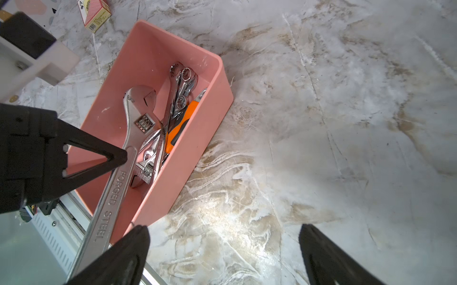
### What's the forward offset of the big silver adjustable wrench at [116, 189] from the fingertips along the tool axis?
It's 80 mm.

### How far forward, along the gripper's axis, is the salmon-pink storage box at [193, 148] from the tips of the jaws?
122 mm along the approach axis.

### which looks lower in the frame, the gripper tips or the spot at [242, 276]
In the frame, the spot at [242, 276] appears lower than the gripper tips.

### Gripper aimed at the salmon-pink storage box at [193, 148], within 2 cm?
No

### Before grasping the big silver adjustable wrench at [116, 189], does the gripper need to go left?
Yes

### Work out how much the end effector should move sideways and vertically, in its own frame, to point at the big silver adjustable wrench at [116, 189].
Move the gripper 128 mm left and 42 mm down.

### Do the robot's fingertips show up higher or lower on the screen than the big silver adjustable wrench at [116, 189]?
In the image, the robot's fingertips appear lower than the big silver adjustable wrench at [116, 189].

